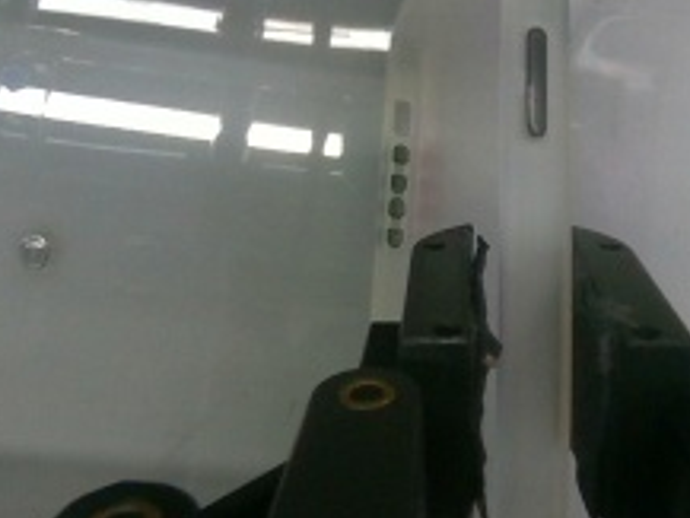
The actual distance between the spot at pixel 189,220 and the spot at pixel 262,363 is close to 1.5 inches.
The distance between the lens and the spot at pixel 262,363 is 6.4 inches.
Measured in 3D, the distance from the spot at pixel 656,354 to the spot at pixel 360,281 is 3.9 inches.
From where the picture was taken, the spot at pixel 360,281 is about 6.5 inches away.
